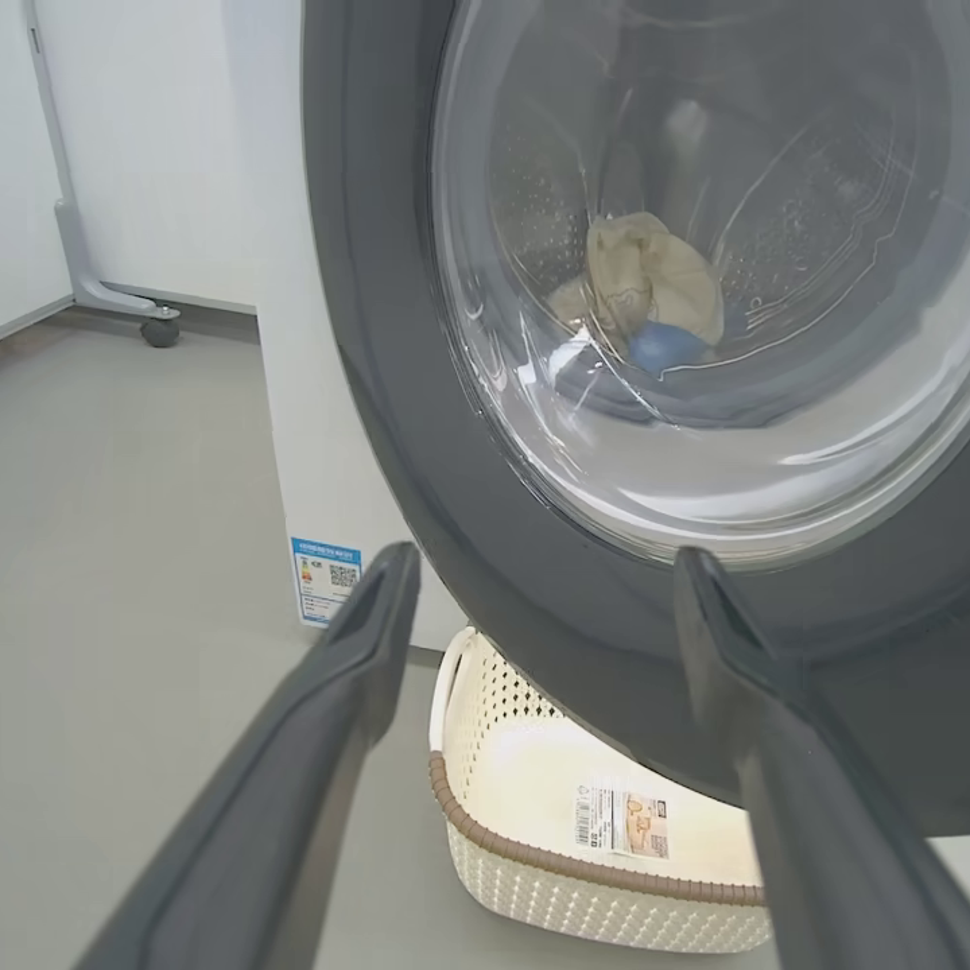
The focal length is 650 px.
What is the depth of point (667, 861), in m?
0.510
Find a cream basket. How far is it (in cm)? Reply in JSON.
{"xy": [518, 759], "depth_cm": 57.4}
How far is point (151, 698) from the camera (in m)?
0.592
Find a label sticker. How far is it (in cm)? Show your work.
Pixel: (619, 817)
Edges: (574, 812), (667, 827)
Apparent size = sqrt((667 - 574)**2 + (827 - 812)**2) = 94 px
Physical size ~ 7.7 cm
Depth = focal length * physical size / apparent size = 650 * 7.7 / 94 = 53.2 cm
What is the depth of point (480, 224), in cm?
41.5
